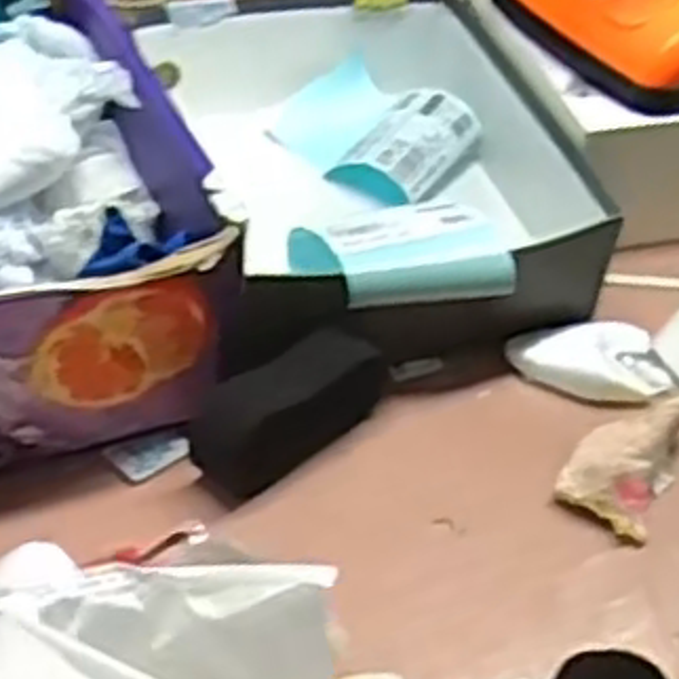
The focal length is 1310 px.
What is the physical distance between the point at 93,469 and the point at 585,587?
291mm

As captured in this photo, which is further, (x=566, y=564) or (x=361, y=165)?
(x=361, y=165)

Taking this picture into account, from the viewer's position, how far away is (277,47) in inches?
40.41

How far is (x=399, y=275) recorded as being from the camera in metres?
0.764

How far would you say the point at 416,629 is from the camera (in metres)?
0.706

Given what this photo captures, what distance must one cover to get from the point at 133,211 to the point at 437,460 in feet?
0.786

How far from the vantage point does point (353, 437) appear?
0.807 m

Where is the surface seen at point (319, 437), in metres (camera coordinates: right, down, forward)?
(-0.012, 0.059, 0.772)

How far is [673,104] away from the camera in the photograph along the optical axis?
3.110ft

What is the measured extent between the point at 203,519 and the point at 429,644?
0.146m

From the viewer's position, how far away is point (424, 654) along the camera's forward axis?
2.276 ft

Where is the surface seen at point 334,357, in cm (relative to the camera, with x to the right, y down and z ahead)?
(-0.3, 1.1, 75.8)

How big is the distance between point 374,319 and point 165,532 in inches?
7.71

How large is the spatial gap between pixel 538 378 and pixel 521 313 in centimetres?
4.4

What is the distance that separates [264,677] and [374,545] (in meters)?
0.382

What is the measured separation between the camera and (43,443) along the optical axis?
74.4 cm

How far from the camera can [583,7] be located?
894 mm

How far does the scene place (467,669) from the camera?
68.8 centimetres

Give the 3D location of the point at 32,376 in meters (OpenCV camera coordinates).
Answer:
(-0.166, 0.020, 0.704)
